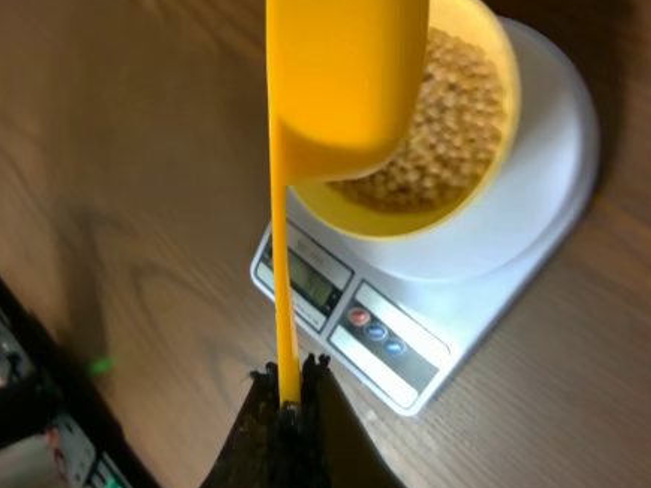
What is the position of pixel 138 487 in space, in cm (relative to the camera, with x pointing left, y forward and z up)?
(18.0, 45.3, -23.4)

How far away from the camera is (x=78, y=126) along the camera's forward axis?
1.553 ft

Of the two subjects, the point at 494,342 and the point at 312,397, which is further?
the point at 494,342

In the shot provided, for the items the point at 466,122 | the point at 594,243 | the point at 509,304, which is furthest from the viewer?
the point at 509,304

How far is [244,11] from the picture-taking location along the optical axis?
1.186ft

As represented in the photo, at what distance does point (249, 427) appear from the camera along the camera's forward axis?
70 millimetres

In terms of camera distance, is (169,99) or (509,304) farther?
(169,99)

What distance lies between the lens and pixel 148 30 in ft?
1.353

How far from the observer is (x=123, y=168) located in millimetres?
443

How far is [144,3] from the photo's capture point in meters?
0.413

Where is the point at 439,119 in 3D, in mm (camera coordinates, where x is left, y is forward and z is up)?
(-56, 249, 63)

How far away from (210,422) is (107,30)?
374mm

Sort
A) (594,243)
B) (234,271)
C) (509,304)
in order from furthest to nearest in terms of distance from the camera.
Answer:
1. (234,271)
2. (509,304)
3. (594,243)

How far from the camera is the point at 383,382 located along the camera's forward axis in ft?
1.025

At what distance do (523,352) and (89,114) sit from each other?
43.3cm

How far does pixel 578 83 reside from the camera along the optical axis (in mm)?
238

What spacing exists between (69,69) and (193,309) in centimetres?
28.6

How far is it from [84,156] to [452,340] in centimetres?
39.5

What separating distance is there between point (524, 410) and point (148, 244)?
0.326m

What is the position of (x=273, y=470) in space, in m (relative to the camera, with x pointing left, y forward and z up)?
(0.007, 0.063, -0.029)

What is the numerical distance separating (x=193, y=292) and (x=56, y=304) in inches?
8.62

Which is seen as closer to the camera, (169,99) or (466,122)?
(466,122)

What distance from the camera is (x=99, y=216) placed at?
0.467m
